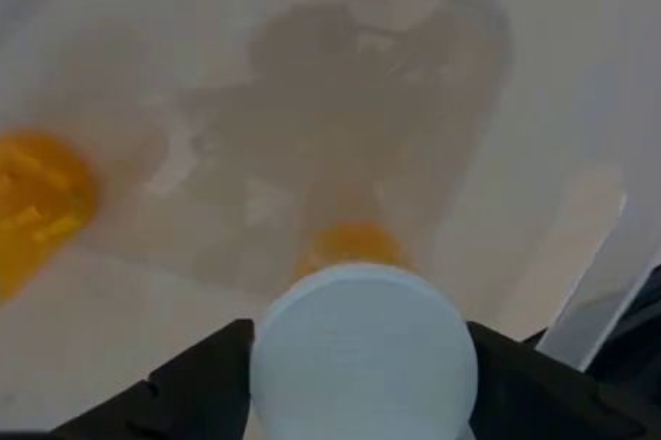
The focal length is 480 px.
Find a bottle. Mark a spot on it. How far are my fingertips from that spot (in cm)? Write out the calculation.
Where the fingertips would meet: at (360, 346), depth ≈ 11.0 cm
Bottle: at (361, 367), depth ≈ 9.0 cm
Ahead = object depth - fingertip depth = 9.0 - 11.0 = -2.0 cm
Right of the fingertips ≈ -0.2 cm
Down from the fingertips ≈ 0.1 cm
Straight-line distance = sqrt(ahead^2 + right^2 + down^2) = sqrt((-2.0)^2 + (-0.2)^2 + 0.1^2) = 2.0 cm
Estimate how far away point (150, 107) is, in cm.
15.8
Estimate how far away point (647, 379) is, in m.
0.204
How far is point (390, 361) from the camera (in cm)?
9.0
